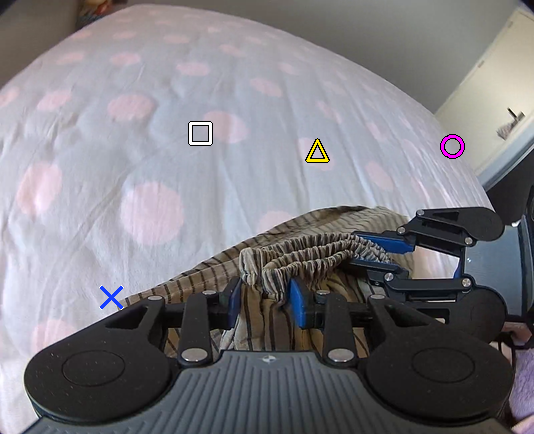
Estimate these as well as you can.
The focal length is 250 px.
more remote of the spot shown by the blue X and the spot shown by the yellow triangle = The spot shown by the yellow triangle
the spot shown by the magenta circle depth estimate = 965 millimeters
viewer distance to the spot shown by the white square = 298 millimeters
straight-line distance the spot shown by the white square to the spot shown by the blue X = 223 millimeters
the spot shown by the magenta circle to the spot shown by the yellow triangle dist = 1067 millimeters
